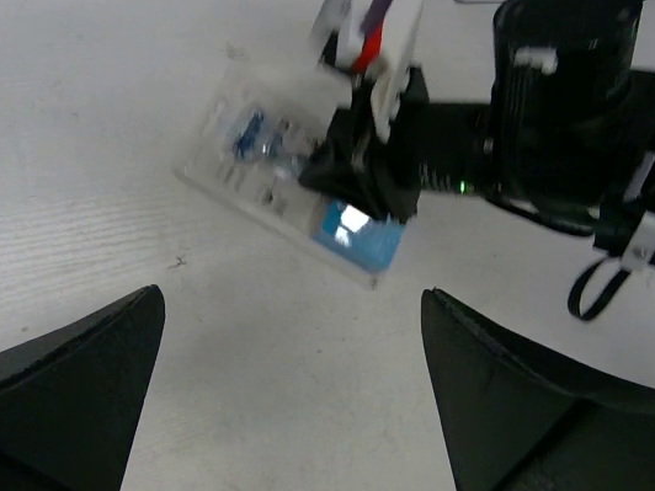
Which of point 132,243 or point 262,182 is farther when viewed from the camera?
point 262,182

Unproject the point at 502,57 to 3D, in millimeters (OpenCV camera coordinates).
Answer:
(76, -82, 212)

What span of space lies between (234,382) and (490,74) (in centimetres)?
39.0

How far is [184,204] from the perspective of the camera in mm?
353

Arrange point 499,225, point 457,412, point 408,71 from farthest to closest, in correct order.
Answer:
1. point 499,225
2. point 408,71
3. point 457,412

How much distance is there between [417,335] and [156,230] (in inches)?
9.47

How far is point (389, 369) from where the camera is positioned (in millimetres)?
420

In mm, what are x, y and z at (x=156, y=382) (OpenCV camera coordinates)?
(-120, 96, 336)

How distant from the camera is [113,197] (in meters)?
0.332

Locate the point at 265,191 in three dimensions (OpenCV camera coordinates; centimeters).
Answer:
(-4.9, -4.3, 38.2)

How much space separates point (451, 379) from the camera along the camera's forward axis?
121 mm

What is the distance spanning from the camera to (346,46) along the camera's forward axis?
218 mm

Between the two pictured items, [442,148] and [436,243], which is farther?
[436,243]

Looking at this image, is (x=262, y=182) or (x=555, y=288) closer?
(x=262, y=182)

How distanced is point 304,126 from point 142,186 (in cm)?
14.1

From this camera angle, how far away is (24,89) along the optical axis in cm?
31.2

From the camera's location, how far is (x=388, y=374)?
41.9cm

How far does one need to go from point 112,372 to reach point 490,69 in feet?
1.618

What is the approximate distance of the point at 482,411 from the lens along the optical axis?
100 millimetres

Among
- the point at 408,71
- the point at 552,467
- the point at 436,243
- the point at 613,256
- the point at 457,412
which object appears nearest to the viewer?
the point at 552,467

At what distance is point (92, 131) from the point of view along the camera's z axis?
0.329 metres

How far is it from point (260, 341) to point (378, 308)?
109 millimetres

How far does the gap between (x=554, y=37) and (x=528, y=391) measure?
0.164 meters
